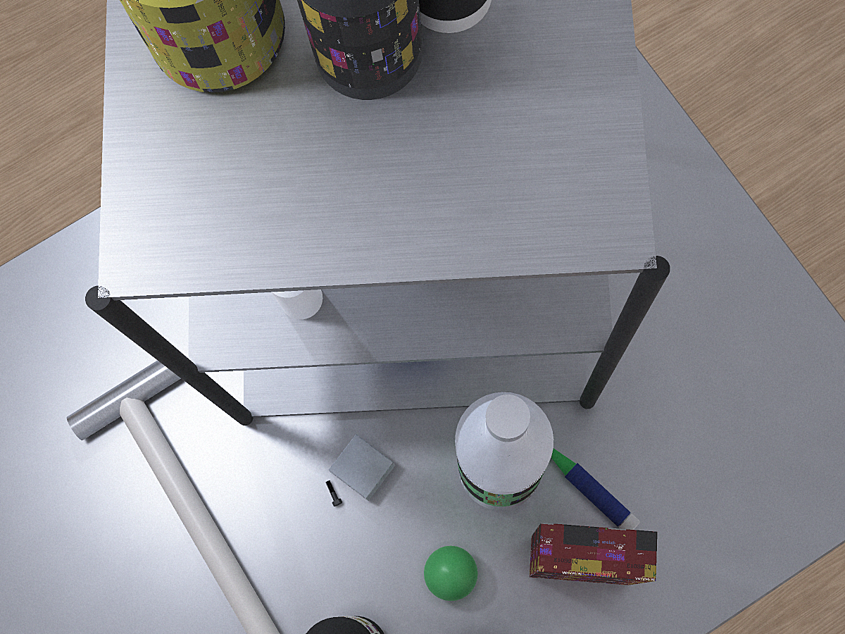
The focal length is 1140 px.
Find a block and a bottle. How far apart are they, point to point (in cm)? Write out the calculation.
Block: at (362, 467), depth ≈ 104.5 cm
Bottle: at (503, 449), depth ≈ 81.8 cm
Offset across the image ≈ 12.1 cm
Depth offset = 104.5 - 81.8 = 22.7 cm
Distance = √(offset across the image² + depth offset²) = √(12.1² + 22.7²) = 25.7 cm
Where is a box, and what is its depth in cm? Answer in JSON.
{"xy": [593, 554], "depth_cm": 87.5}
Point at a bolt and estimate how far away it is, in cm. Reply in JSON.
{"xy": [333, 494], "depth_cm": 105.6}
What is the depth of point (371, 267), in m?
0.662
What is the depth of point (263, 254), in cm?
66.7
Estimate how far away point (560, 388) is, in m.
1.070
